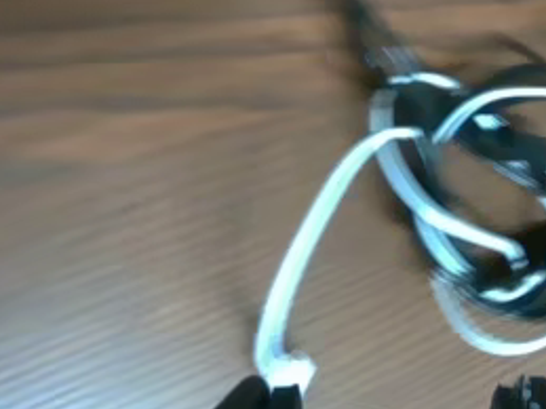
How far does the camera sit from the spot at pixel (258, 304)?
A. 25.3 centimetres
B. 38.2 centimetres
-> A
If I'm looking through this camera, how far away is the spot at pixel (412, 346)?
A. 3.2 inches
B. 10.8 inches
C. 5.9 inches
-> B
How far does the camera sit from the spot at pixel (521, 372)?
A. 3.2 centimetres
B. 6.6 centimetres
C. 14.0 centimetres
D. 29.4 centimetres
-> D
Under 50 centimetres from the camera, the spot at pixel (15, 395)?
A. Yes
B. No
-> A
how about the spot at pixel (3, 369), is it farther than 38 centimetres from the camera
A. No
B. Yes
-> A
